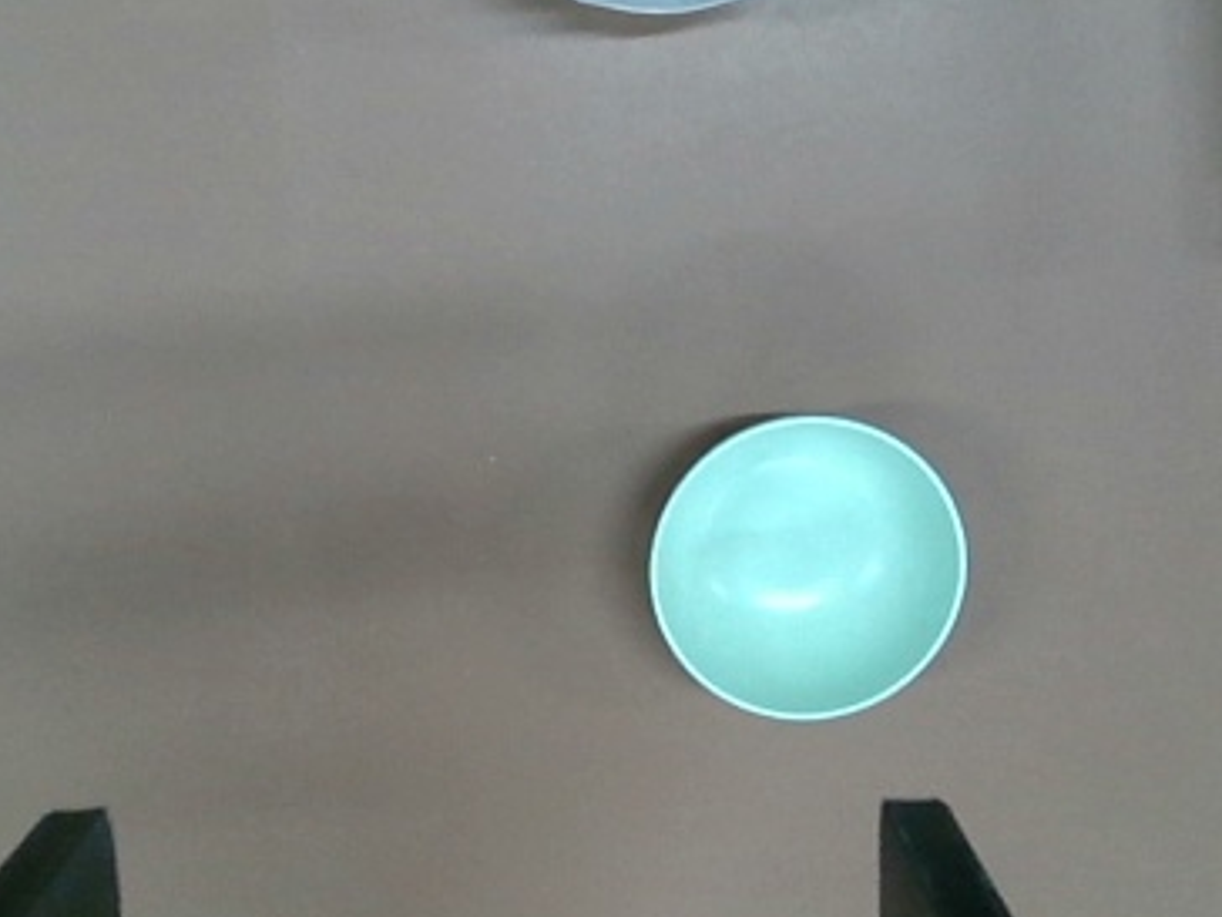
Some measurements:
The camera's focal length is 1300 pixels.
Is the green bowl at (814, 535) wider than 9 centimeters across? Reply YES or NO.
YES
Left or right: in which direction does the green bowl at (814, 535) need to move to be horizontally centred, with the camera kept still?
left
